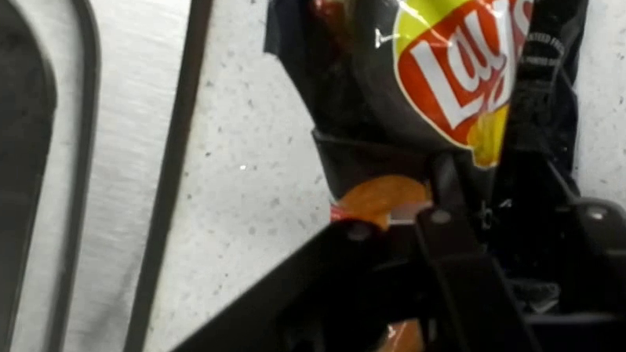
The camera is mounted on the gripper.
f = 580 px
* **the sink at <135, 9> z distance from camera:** 200 mm
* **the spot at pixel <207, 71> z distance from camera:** 206 mm
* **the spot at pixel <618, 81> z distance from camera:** 188 mm
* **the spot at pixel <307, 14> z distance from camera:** 158 mm
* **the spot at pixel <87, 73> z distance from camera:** 210 mm
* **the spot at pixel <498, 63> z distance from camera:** 142 mm
